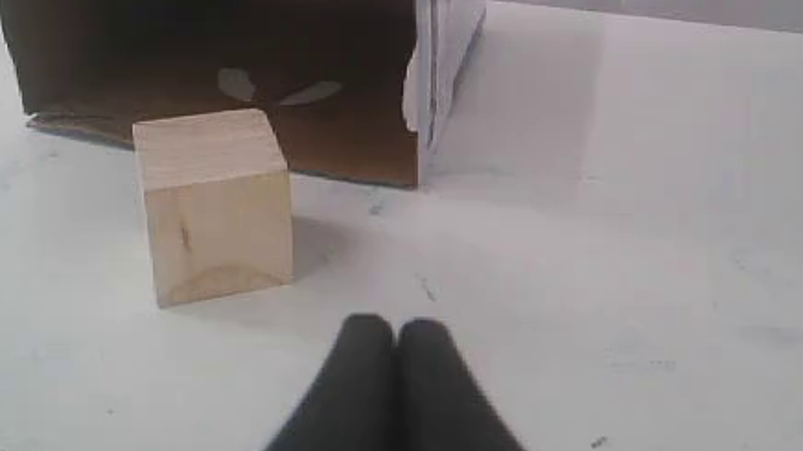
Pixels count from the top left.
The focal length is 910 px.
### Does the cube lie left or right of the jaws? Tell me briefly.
Easy: left.

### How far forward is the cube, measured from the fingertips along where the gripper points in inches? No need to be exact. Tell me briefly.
The cube: 10 inches.

